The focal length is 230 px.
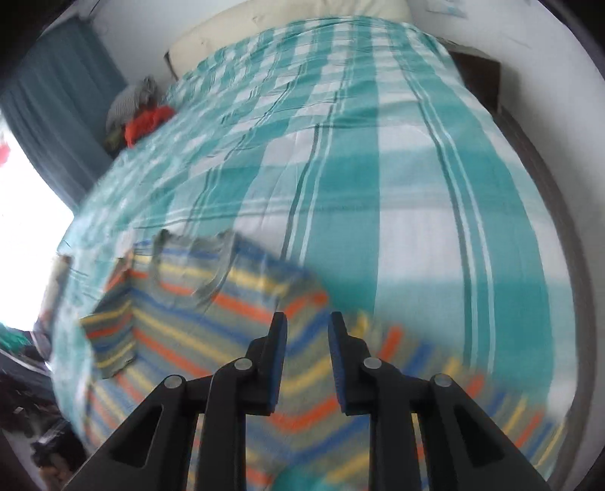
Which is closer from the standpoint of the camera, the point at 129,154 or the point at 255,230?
the point at 255,230

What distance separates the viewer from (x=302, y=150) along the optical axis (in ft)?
0.979

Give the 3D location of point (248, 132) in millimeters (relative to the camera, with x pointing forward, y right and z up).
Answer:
(408, -113, 254)

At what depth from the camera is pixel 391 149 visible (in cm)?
24.9

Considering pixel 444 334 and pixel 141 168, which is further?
pixel 141 168

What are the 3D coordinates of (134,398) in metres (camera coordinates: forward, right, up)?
(0.192, -0.216, -0.176)

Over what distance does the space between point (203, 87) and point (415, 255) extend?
4.432 feet

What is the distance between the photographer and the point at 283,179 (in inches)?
10.92

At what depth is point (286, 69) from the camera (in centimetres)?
64.3

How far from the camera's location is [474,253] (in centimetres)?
16.2

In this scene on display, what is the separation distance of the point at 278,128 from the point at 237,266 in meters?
0.281

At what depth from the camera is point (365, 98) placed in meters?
0.355

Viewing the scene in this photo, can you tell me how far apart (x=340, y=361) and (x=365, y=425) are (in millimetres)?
103

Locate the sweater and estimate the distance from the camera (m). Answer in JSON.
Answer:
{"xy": [212, 317], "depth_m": 0.220}

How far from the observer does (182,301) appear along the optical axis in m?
0.244

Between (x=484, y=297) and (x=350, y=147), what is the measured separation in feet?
0.769

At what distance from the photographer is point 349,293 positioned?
0.609 feet

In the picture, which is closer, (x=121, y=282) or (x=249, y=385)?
(x=249, y=385)
